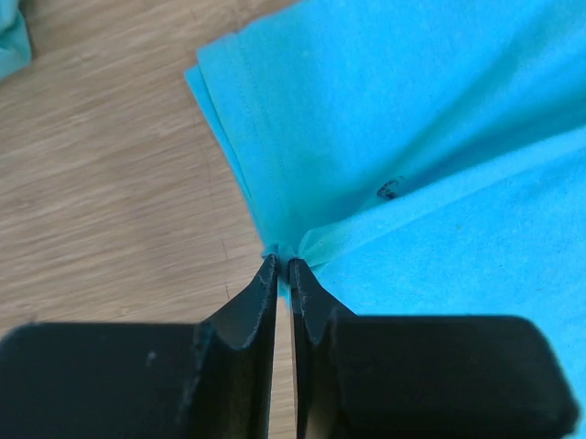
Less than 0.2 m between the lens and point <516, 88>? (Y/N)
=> Y
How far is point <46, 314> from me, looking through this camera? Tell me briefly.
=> I'd say 0.208 m.
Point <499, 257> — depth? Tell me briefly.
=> Maybe 0.172 m.
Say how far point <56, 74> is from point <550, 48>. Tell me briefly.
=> Straight line: 0.216 m.
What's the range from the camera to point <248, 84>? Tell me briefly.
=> Depth: 0.159 m.
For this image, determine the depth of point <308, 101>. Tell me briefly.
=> Around 0.159 m.
